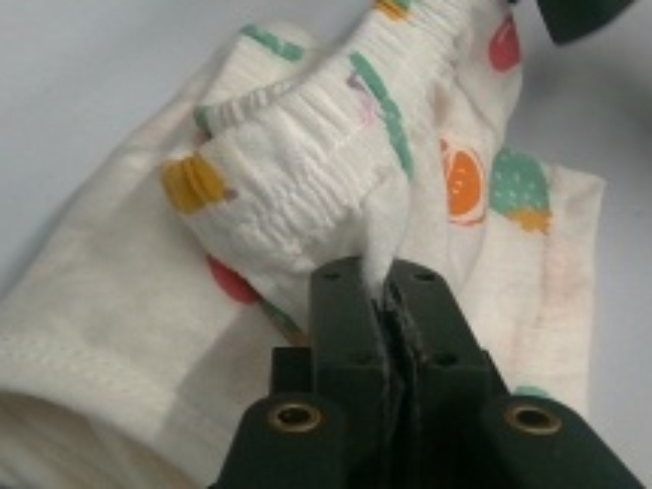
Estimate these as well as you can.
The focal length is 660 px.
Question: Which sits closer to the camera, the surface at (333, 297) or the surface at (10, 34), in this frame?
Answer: The surface at (333, 297)

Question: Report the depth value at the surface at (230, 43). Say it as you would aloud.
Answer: Two hundred two millimetres

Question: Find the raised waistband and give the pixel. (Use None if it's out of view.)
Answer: (339, 149)

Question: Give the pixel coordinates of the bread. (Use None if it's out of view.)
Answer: None

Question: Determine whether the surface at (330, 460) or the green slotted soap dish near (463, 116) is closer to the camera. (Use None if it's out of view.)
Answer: None

